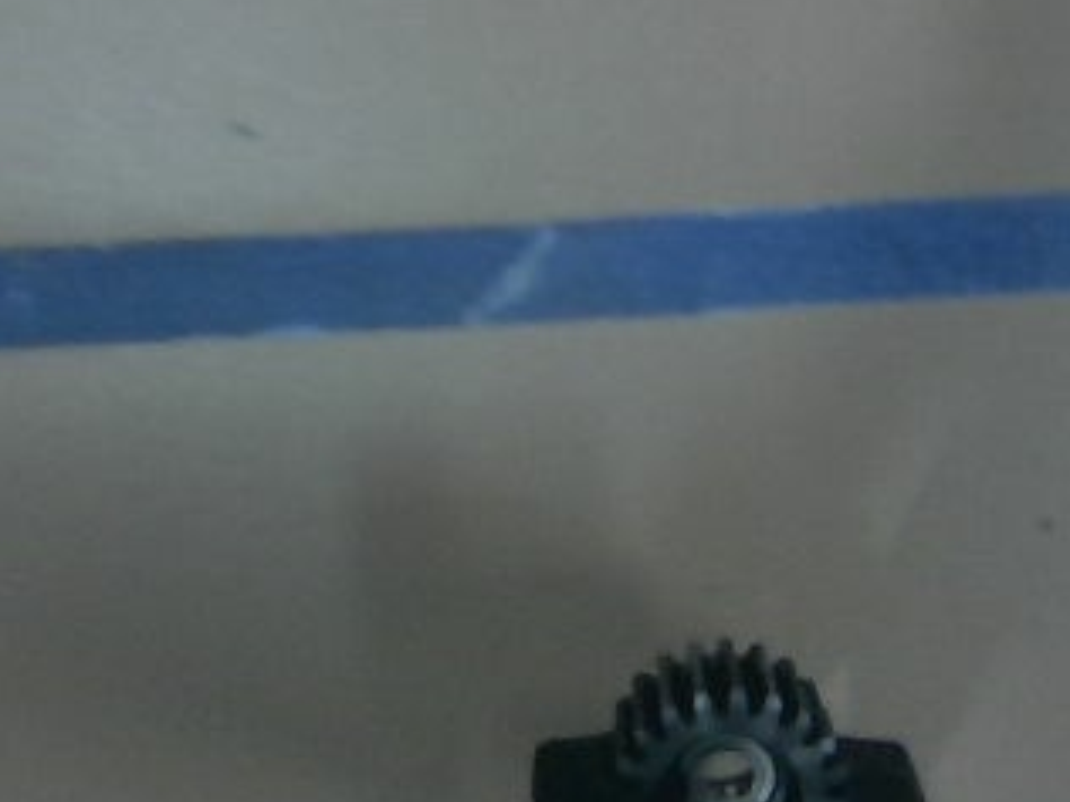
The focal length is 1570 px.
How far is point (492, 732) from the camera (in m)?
0.167
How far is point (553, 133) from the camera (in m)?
0.151
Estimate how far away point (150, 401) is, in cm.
15.7
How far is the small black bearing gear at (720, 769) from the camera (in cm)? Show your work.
Real span ~ 2.1 cm
Edges: (620, 778), (839, 760)
Span in the image = sqrt((839 - 620)**2 + (778 - 760)**2) = 220 px
Distance = focal length * real span / span in the image = 1570 * 2.1 / 220 = 15.0 cm
